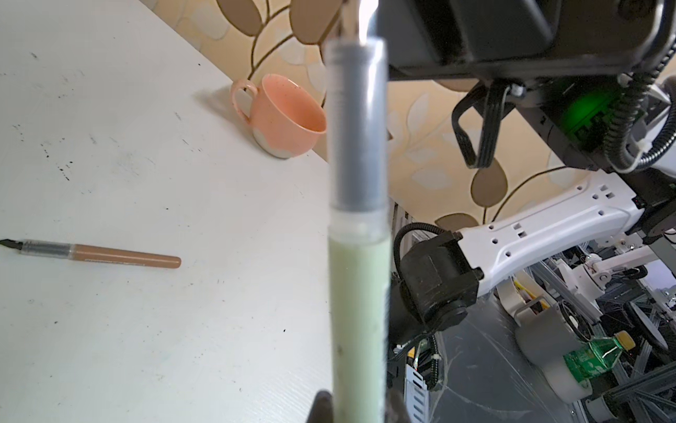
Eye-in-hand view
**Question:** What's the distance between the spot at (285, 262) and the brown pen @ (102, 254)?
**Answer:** 18.6 centimetres

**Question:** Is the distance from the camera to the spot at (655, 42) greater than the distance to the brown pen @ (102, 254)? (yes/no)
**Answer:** no

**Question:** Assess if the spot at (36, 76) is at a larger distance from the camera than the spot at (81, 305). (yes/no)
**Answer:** yes

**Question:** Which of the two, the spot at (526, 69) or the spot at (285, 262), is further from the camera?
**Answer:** the spot at (285, 262)

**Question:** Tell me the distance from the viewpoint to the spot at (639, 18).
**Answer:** 8.0 centimetres

